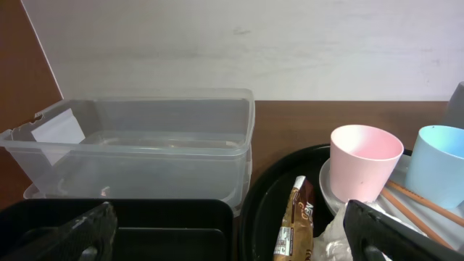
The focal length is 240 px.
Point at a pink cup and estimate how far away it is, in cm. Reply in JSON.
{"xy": [366, 148], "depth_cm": 30.0}
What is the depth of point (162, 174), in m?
0.278
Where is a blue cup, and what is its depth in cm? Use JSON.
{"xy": [436, 171], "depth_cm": 26.5}
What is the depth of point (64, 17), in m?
0.549
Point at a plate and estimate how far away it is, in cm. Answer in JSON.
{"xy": [446, 228], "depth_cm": 26.8}
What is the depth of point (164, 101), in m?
0.423
